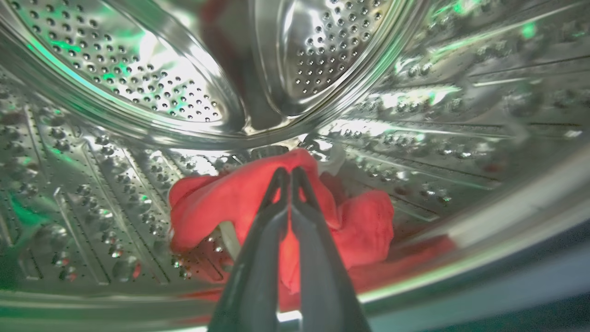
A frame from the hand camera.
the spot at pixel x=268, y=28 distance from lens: 29.6 cm
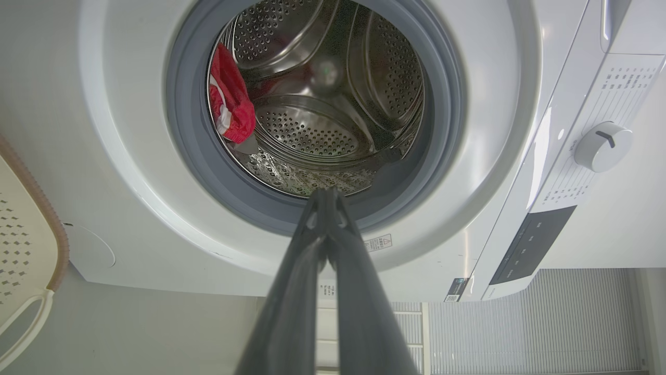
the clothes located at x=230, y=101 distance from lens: 40.0 cm
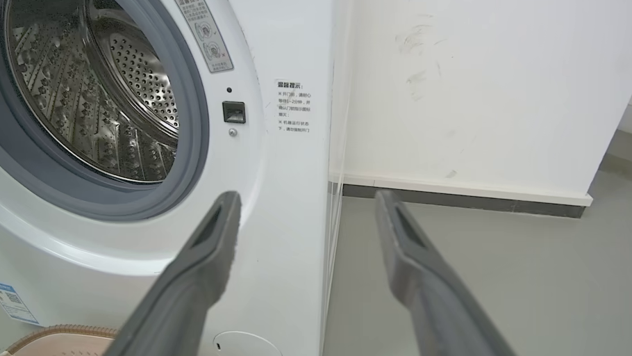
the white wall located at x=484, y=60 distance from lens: 81.0 cm
